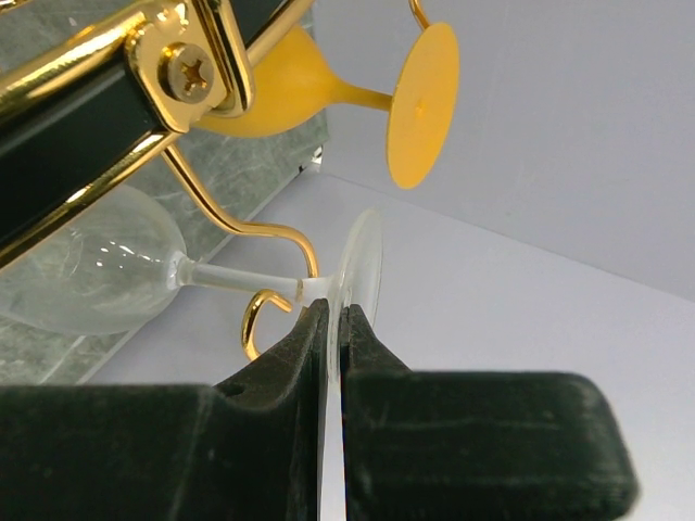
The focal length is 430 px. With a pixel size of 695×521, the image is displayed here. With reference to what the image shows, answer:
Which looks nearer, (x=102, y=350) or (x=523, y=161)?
(x=102, y=350)

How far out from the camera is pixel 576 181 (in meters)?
0.46

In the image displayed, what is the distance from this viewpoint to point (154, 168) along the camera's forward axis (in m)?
0.40

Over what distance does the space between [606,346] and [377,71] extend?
404 millimetres

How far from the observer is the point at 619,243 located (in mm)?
480

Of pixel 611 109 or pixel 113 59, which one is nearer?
pixel 113 59

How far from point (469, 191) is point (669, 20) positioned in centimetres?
25.7

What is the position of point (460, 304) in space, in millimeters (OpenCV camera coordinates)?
(123, 55, 498)

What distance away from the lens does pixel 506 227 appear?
0.55 meters

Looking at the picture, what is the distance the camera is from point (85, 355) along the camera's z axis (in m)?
0.41

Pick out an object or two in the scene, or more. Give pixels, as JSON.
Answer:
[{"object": "clear wine glass", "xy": [367, 267]}, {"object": "orange glass", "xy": [327, 81]}]

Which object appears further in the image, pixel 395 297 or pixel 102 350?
pixel 395 297

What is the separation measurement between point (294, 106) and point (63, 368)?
34.3 cm

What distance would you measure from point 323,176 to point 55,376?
0.43 metres

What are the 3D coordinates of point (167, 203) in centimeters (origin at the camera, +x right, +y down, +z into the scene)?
(-18.8, -5.4, 42.6)

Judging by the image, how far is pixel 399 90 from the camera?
17.8cm

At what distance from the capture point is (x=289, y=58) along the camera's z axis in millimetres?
216

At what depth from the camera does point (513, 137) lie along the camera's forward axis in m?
0.47
